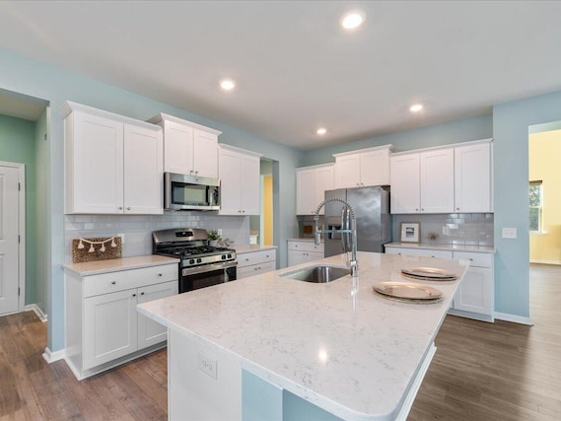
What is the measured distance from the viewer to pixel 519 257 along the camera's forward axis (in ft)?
11.5

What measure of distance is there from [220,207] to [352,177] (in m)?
2.34

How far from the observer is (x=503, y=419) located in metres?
1.84

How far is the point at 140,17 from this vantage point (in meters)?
1.93

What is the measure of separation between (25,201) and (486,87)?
6006 millimetres

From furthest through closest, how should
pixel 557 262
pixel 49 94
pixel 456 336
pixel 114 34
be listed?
pixel 557 262
pixel 456 336
pixel 49 94
pixel 114 34

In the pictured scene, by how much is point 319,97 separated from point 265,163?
2.96 m

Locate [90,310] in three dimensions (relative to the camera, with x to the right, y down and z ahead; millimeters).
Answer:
(-1530, 800, 2152)

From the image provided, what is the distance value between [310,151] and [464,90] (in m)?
3.11

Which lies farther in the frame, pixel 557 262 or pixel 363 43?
pixel 557 262

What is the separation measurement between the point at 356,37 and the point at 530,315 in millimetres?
4106

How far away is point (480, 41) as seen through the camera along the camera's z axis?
228cm

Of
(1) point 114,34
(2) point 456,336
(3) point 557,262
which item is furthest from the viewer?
(3) point 557,262

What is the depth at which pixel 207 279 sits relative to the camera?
9.72 feet

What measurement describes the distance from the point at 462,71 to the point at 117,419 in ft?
13.3

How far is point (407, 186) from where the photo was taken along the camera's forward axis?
4.27 meters

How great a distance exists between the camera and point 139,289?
2443 mm

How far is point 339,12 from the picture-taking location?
6.32 feet

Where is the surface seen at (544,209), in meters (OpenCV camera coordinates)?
(6.89, -0.02, 7.48)

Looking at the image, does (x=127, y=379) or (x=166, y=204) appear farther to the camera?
(x=166, y=204)

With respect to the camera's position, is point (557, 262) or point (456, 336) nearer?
point (456, 336)

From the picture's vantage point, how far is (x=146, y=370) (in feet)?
7.66

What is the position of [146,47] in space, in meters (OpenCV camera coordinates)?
(-1.13, -1.37, 2.27)
